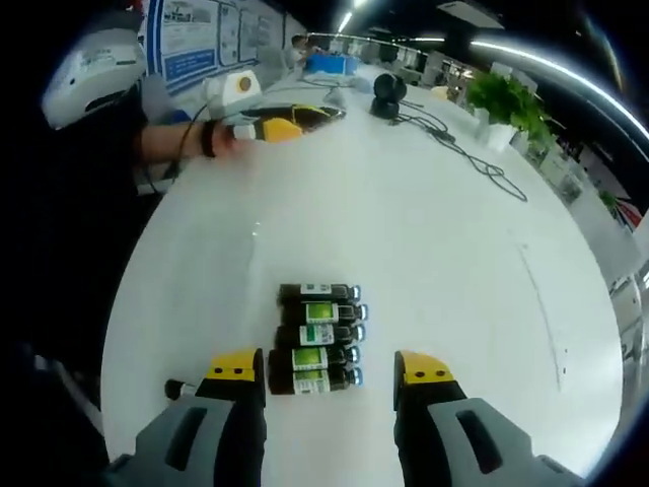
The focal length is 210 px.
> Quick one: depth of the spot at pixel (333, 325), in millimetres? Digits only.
159
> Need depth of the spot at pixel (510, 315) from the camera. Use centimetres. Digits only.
19.3
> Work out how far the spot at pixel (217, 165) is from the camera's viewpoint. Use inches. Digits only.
11.9
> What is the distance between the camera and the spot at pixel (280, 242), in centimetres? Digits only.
22.2
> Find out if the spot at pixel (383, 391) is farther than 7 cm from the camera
Yep
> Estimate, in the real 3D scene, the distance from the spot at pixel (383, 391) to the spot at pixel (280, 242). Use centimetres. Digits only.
17.4
